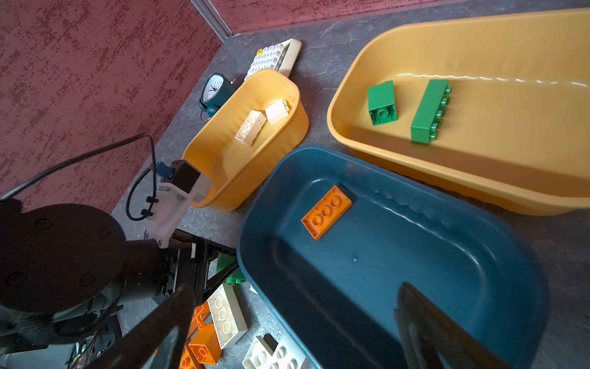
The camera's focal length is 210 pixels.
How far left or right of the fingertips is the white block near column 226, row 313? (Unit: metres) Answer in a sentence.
That's 0.087 meters to the left.
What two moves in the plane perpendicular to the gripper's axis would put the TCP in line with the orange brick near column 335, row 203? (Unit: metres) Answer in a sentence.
To line the gripper up with the orange brick near column 335, row 203 in its own frame, it should move 0.055 meters to the right and 0.056 meters down.
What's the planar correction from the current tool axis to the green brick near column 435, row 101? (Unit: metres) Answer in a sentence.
Shift 0.159 meters to the right and 0.059 meters up.
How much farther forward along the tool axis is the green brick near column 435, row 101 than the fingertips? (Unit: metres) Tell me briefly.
0.182 meters ahead.
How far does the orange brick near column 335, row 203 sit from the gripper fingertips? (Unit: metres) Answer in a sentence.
I'd put it at 0.184 meters.
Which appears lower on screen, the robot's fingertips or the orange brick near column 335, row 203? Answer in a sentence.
In the photo, the robot's fingertips appear lower than the orange brick near column 335, row 203.
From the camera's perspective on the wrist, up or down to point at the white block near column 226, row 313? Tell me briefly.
Down, in its own frame.
